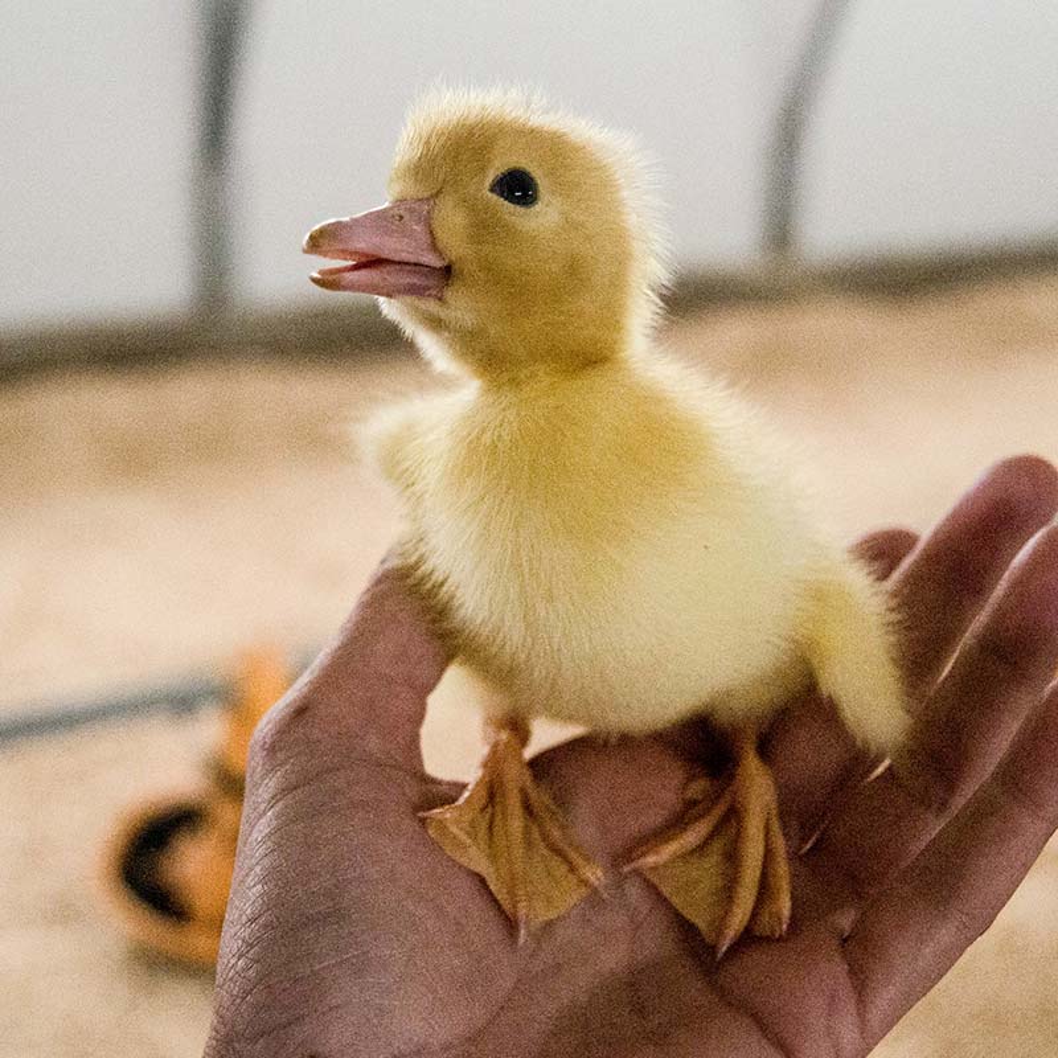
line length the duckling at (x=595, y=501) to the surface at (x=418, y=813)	4.6 cm
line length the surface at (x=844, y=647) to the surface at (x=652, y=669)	2.7 cm
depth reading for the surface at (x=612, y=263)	22.9 cm
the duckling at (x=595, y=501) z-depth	21.9 cm
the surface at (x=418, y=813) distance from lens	23.4 cm
